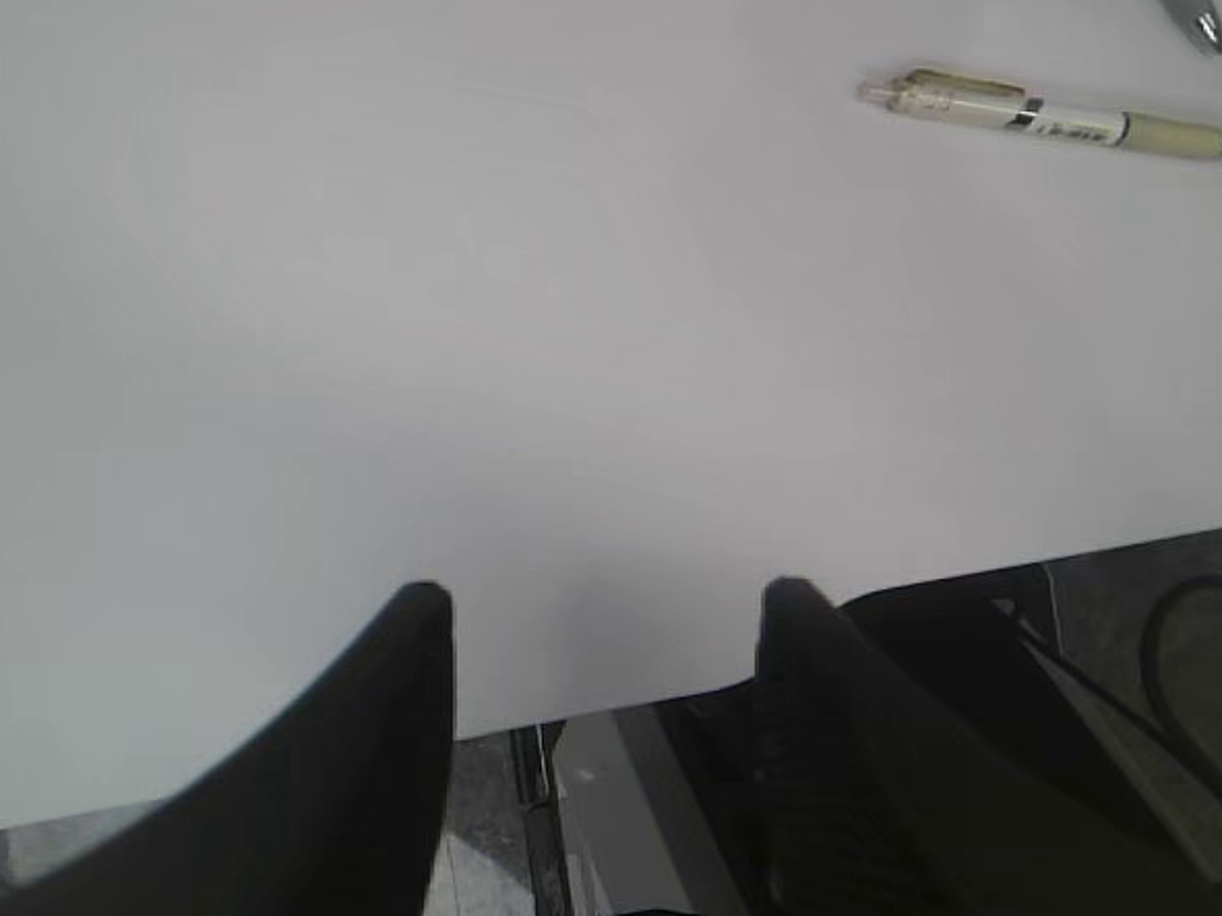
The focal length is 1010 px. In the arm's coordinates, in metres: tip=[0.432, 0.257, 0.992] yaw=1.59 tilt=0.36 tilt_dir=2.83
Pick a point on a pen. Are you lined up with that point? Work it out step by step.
Pen: at (929, 94)
Spot straight below the gripper: (518, 457)
Gap right in the image: about 0.138 m
Gap up in the image: about 0.125 m
Image right, in the arm's axes = (cos(yaw), sin(yaw)) = (cos(1.59), sin(1.59)) = (-0.019, 1.000)
Image up, in the arm's axes = (-sin(yaw), cos(yaw)) = (-1.000, -0.019)
Move = gap right * image right + gap up * image up = 0.138 * (-0.019, 1.000) + 0.125 * (-1.000, -0.019) = (-0.128, 0.136) m
New position = tip + move = (0.432, 0.257) + (-0.128, 0.136) = (0.304, 0.393) m
Length of the move = sqrt((-0.128)^2 + 0.136^2) = 0.187 m
Lined up (within 0.02 m)? 0.187 >= 0.02, so no
